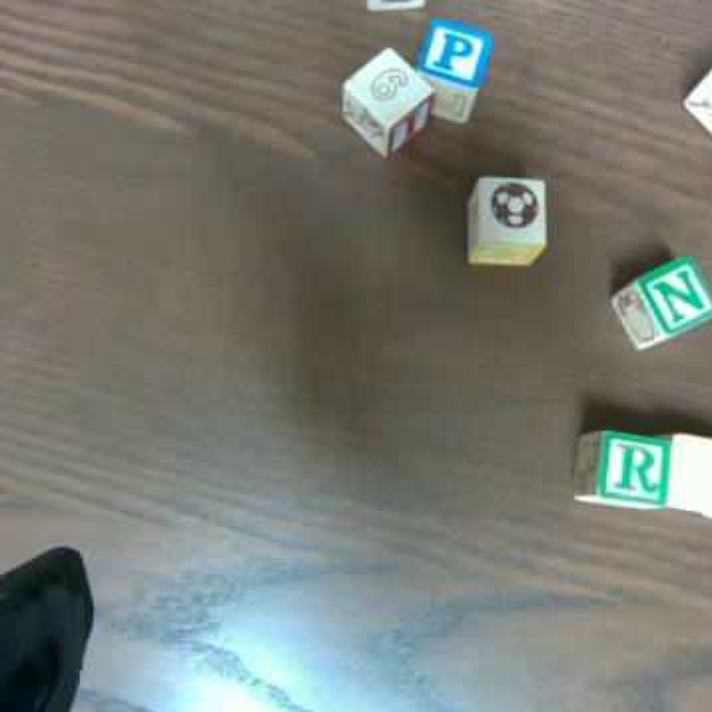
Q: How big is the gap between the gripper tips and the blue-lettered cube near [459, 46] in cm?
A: About 26.9cm.
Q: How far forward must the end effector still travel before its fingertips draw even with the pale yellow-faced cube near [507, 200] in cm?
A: About 21.5cm.
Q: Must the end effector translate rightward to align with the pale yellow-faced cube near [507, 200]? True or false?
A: True.
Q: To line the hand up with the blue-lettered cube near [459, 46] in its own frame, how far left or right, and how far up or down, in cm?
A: 2.6cm right, 7.1cm up.
